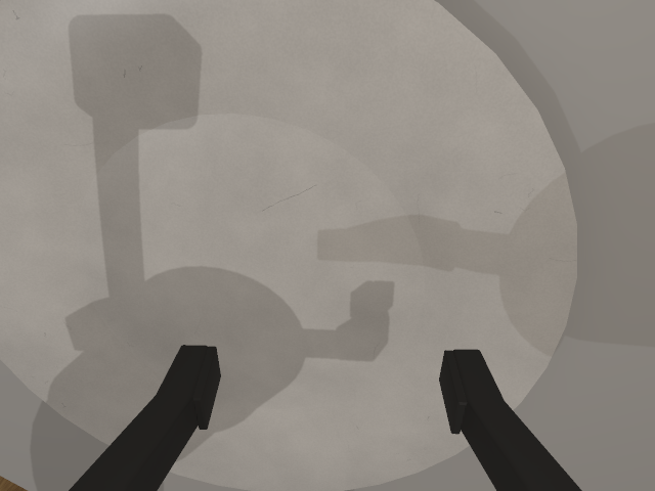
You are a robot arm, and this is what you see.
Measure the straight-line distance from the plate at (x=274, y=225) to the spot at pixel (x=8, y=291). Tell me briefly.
approx 12.8 cm
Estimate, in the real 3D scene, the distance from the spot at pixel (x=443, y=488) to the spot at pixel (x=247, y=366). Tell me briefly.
13.8 cm
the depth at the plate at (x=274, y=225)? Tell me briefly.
Roughly 19.9 cm.
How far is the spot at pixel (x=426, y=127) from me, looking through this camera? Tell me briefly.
Close to 16.6 cm.
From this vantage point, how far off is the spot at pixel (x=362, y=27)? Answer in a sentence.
Its depth is about 15.1 cm.
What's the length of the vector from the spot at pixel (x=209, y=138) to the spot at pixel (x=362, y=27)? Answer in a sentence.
It's about 7.0 cm.
